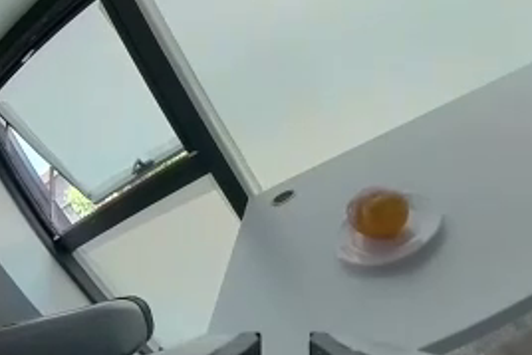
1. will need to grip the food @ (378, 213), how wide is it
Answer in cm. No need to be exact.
7 cm
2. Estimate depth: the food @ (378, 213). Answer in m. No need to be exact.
0.35 m
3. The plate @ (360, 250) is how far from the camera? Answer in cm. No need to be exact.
38 cm
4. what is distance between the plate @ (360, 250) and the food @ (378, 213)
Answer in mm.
63 mm
